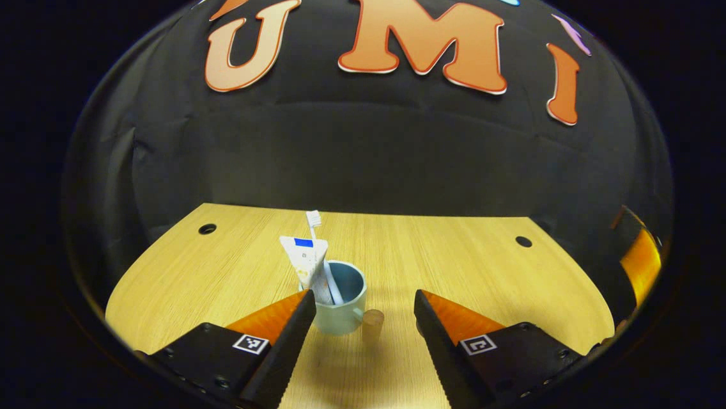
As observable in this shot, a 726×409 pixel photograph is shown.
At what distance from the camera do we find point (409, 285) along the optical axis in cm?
35.3

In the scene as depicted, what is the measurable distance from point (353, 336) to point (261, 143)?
0.525 meters

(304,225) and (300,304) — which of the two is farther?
(304,225)

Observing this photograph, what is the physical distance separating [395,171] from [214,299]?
0.525 metres

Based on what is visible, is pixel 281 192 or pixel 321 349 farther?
pixel 281 192

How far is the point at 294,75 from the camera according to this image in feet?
1.202

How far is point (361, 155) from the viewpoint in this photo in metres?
0.483

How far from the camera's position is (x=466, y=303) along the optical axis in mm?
301

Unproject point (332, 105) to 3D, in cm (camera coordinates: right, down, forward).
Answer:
(-6.9, -25.3, 41.0)

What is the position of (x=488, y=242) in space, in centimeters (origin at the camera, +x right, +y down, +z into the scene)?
(33.6, 11.7, 46.5)

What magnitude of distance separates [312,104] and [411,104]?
227 mm

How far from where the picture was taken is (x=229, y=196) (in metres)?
0.559

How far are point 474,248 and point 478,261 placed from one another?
0.052 m

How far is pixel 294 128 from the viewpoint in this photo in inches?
17.41

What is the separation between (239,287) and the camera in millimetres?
318

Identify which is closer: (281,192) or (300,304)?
(300,304)

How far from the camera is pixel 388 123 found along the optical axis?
436 mm
